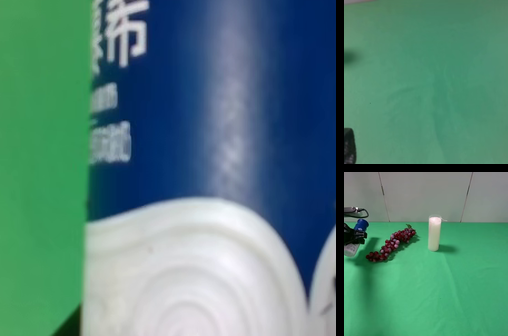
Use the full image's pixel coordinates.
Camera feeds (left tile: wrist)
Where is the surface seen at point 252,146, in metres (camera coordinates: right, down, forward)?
(0.009, -0.002, 0.076)

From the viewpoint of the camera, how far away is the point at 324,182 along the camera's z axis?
0.076 meters

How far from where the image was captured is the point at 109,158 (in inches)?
3.31

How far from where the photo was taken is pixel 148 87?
0.080 meters

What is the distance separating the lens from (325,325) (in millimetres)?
75

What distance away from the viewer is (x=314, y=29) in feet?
0.253

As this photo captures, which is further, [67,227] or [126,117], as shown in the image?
[67,227]

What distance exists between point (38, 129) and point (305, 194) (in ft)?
0.292

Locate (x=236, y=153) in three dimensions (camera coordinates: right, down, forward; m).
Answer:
(0.008, -0.002, 0.076)

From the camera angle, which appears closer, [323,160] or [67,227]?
[323,160]

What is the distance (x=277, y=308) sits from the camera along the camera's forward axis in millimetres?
74

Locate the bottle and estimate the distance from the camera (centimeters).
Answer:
(250, 185), 7.5 centimeters

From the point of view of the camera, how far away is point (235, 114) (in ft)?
0.250

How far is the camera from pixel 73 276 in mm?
143

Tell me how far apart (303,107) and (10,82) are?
0.310ft

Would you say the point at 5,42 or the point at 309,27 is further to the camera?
the point at 5,42

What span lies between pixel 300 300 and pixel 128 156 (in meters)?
0.026
